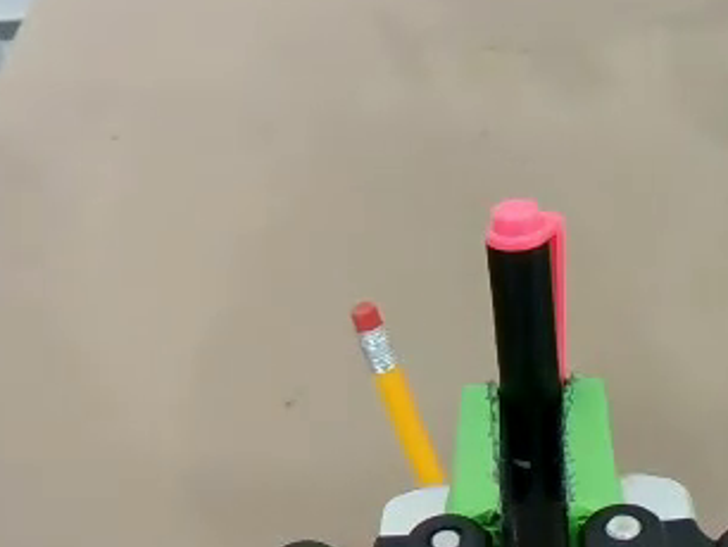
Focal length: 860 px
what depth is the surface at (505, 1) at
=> I'd say 53.8 cm.
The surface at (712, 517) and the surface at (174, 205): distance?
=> Around 29.7 cm, point to point.
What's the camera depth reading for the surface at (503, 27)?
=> Maybe 52.2 cm.
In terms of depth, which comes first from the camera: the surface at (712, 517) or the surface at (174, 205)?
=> The surface at (712, 517), I think.
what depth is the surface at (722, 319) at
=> The depth is 38.7 cm.
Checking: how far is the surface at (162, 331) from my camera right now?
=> Depth: 39.3 cm.
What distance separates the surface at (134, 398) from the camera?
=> 37.2 cm or so.
